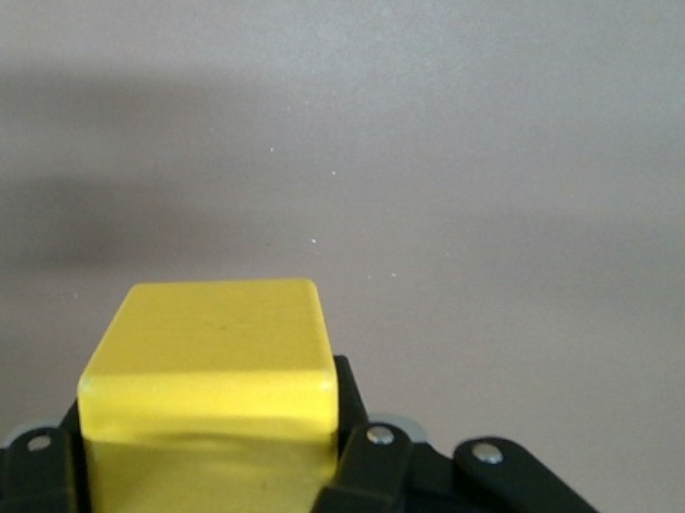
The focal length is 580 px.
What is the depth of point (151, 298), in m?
0.146
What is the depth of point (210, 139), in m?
0.359
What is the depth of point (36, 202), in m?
0.361
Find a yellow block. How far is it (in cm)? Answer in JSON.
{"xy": [210, 386], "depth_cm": 11.1}
